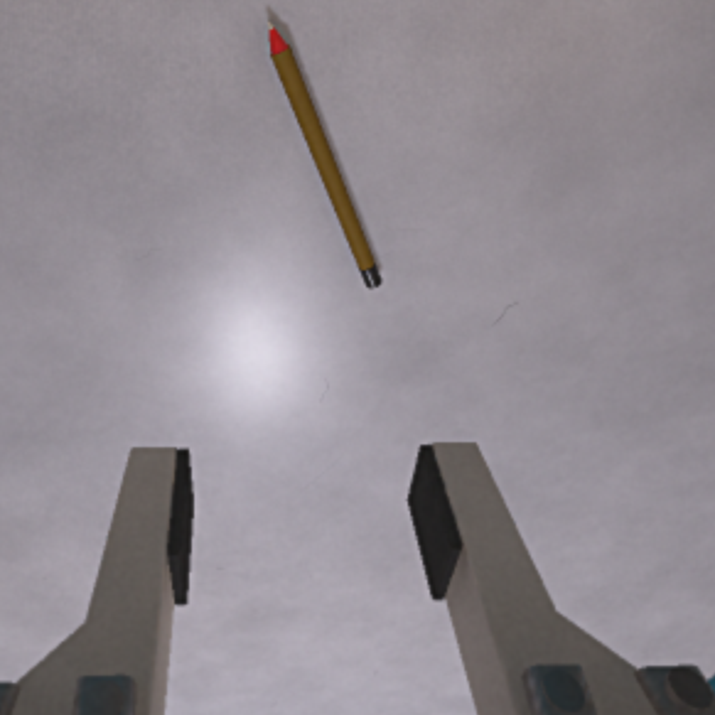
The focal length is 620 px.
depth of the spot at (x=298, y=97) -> ~20.5 centimeters
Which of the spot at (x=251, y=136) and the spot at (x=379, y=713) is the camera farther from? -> The spot at (x=379, y=713)
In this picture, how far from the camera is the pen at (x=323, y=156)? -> ~22.1 centimeters
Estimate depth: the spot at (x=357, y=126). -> ~22.4 centimeters
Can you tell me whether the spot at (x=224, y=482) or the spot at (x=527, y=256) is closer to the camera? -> The spot at (x=527, y=256)
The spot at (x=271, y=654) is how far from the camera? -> ~49.5 centimeters
